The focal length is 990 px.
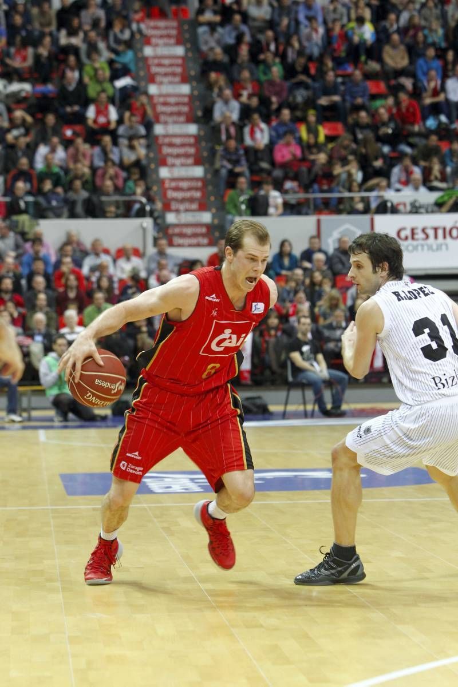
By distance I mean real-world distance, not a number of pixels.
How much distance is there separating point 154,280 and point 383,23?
977 cm

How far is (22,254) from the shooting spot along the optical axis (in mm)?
16422

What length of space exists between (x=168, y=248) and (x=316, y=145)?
3.75m

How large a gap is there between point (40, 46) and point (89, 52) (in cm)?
98

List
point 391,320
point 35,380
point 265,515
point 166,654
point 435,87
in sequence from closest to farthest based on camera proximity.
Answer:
point 166,654, point 391,320, point 265,515, point 35,380, point 435,87

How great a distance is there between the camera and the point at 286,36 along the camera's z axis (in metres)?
21.8

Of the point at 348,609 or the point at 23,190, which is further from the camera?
the point at 23,190

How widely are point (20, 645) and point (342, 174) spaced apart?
15668 mm

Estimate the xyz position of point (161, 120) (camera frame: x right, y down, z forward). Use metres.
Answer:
(-1.45, -4.75, 21.20)

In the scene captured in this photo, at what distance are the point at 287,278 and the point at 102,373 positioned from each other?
12075 millimetres

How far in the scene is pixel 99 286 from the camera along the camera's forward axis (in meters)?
15.8

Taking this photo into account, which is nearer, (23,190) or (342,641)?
(342,641)

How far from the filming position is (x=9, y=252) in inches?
629

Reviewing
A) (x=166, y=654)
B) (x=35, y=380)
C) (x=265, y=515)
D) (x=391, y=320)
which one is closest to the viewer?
(x=166, y=654)

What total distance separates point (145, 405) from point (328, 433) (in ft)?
23.8

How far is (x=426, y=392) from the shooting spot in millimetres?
4855

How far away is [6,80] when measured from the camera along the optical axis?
1992 cm

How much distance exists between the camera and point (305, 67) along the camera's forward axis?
2123 cm

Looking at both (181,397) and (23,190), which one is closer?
(181,397)

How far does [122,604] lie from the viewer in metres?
4.80

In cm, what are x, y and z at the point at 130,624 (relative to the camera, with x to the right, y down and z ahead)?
(-44, 126, 446)

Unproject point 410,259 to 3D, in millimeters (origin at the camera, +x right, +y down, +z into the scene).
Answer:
(3226, -1483, 17656)

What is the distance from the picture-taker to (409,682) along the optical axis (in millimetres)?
3668
